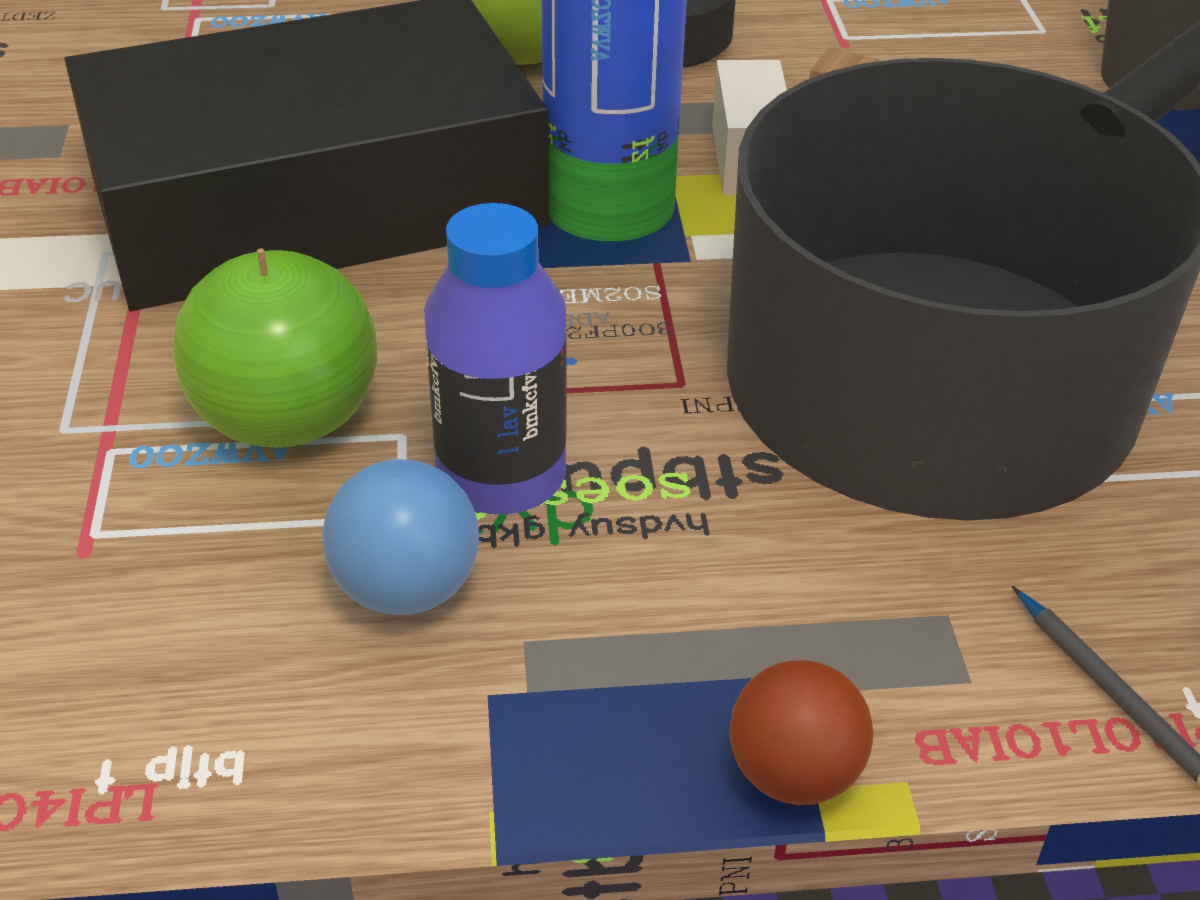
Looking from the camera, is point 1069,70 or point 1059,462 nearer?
point 1059,462

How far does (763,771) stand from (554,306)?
171 millimetres

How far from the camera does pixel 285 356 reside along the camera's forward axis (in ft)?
1.786

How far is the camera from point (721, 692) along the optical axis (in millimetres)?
507

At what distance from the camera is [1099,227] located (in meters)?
0.631

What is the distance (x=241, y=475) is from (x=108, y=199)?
0.421 ft

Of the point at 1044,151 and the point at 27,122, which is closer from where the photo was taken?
the point at 1044,151

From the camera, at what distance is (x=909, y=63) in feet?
2.046

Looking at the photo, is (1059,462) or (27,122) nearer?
(1059,462)

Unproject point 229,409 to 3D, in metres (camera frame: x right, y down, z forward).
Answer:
(-0.131, -0.014, 0.553)

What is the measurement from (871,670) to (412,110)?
30.9cm

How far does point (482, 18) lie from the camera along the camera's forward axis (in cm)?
71.9

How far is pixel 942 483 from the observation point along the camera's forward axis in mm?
555

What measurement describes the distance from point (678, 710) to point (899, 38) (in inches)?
18.63

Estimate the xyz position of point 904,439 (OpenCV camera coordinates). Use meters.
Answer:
(0.106, -0.004, 0.545)

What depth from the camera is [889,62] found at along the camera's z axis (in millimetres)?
623

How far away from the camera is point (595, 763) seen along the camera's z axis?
0.485m
